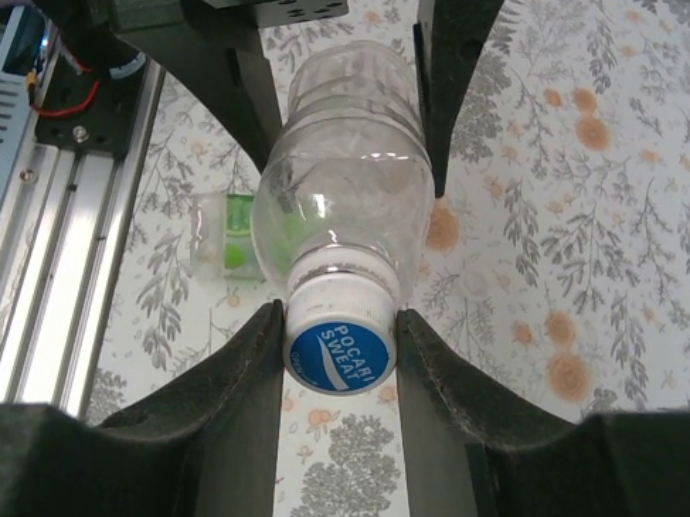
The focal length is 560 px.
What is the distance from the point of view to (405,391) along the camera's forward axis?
12.8 cm

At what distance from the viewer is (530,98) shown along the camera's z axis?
574 mm

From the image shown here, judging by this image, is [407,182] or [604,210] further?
[604,210]

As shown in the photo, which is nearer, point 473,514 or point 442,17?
point 473,514

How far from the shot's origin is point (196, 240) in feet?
1.317

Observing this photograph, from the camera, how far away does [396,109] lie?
195 millimetres

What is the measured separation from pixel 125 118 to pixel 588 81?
1.565 ft

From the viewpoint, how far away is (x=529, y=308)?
1.614 ft

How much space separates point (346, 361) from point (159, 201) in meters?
0.353

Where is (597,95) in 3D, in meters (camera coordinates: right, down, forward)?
(0.274, -0.177, 0.597)

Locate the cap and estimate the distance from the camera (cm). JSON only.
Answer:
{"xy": [339, 349], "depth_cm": 13.6}

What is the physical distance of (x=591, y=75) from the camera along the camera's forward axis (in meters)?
0.605

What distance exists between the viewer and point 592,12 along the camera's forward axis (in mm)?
641

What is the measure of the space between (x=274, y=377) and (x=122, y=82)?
42.2cm

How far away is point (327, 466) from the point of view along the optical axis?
1.348 ft

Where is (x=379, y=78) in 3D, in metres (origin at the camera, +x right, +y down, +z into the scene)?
(0.013, -0.067, 0.207)

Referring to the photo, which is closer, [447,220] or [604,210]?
[447,220]

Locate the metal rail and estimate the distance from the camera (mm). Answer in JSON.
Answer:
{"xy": [13, 266], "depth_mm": 409}
